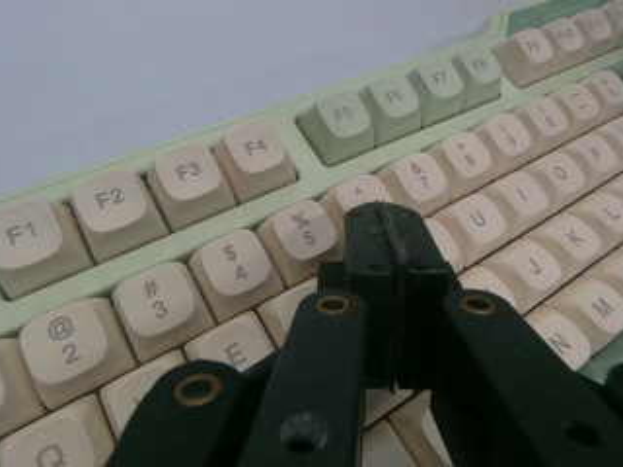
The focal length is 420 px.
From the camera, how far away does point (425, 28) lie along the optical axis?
0.703 ft

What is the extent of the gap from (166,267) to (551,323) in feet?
0.32

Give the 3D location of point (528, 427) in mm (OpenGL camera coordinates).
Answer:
(24, -21, -45)

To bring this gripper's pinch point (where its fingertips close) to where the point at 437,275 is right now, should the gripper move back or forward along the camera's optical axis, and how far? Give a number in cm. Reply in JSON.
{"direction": "back", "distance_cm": 3.6}

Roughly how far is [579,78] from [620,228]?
0.225 ft

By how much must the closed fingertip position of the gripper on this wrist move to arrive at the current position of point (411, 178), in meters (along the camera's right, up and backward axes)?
(0.012, 0.018, -0.007)

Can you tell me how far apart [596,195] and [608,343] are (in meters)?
0.05

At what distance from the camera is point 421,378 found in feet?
0.25

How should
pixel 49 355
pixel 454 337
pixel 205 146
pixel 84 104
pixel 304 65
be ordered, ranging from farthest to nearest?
pixel 304 65
pixel 84 104
pixel 205 146
pixel 49 355
pixel 454 337

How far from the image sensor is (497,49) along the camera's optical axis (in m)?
0.16

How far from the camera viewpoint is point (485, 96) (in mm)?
144

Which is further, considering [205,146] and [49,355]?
[205,146]

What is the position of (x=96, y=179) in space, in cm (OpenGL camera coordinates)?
(-5.0, 1.3, -10.2)

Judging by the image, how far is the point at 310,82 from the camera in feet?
0.61

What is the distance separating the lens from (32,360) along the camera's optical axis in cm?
8.5

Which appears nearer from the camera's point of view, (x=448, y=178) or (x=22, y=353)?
(x=22, y=353)

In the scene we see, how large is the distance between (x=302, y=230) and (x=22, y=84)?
135 mm

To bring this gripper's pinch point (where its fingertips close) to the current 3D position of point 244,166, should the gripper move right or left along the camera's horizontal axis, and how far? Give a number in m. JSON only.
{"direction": "left", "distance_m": 0.033}

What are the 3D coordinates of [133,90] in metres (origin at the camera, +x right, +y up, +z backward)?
(-0.070, 0.057, -0.171)

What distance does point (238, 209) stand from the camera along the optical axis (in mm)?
113

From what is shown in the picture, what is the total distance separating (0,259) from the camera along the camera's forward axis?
9.2 centimetres

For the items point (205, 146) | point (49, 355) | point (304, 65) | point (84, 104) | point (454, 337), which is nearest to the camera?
point (454, 337)

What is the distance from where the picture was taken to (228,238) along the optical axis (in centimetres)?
10.2

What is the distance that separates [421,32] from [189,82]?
0.390 feet

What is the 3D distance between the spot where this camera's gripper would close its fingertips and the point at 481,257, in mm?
34

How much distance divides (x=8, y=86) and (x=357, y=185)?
143mm

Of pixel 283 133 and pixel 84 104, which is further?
pixel 84 104
